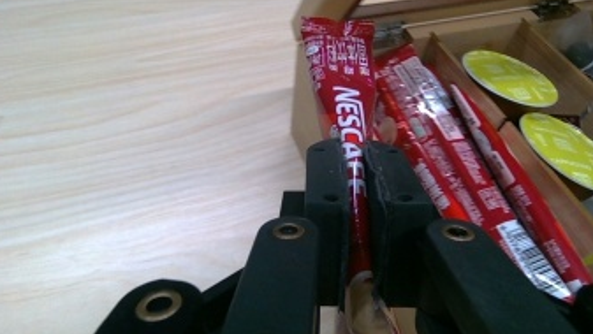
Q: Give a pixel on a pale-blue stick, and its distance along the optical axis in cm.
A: not in view
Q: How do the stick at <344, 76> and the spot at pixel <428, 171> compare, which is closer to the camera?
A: stick at <344, 76>
